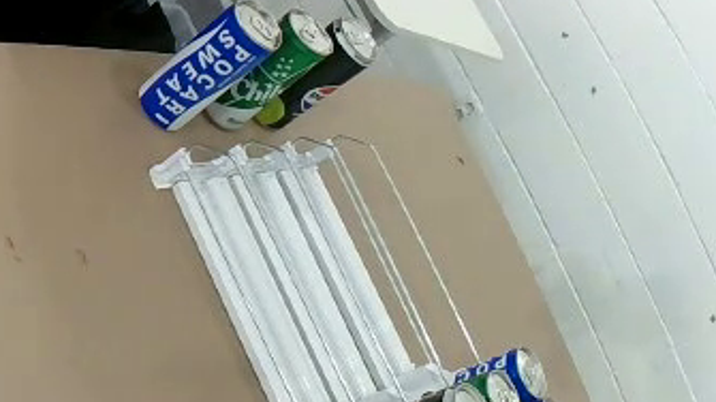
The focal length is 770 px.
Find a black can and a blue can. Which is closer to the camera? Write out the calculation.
Black can: at (351, 37), depth ~ 71.1 cm
Blue can: at (242, 35), depth ~ 59.9 cm
Depths: 59.9 < 71.1
Closer to the camera: blue can
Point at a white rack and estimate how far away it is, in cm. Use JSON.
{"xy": [319, 334], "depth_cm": 69.9}
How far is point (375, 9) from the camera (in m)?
1.17
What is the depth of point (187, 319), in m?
0.60
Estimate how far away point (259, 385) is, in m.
0.62
